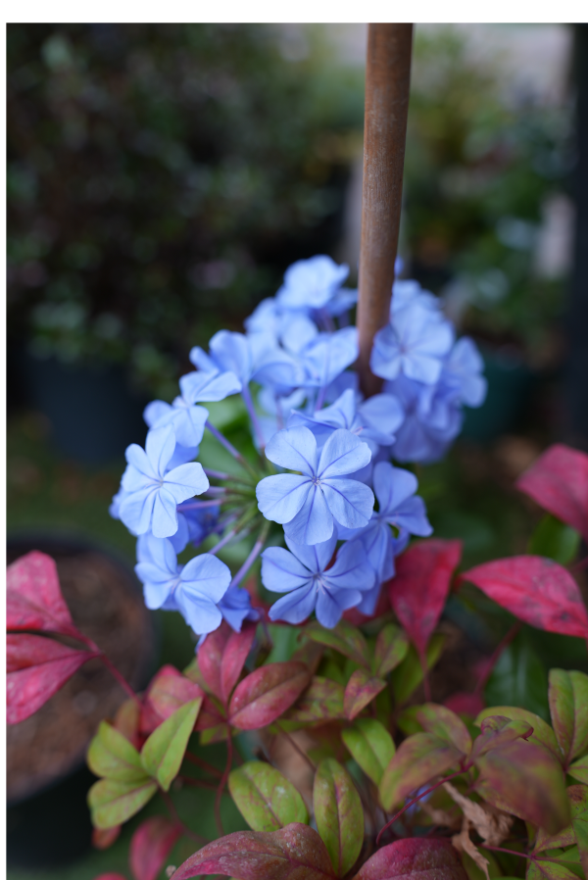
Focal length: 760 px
Edge to edge, the red leaf at [423, 587] spans 19 millimetres.
The camera sees the red leaf at [423, 587] at a depth of 241 millimetres.
Measured point to point, the red leaf at [423, 587] and the bamboo stake at [381, 180] are 124 millimetres apart.
In camera coordinates, the black plant pot at [65, 795] has a depth of 362 millimetres.
Along the camera's viewing axis, the bamboo stake at [381, 180] is 202 millimetres out.
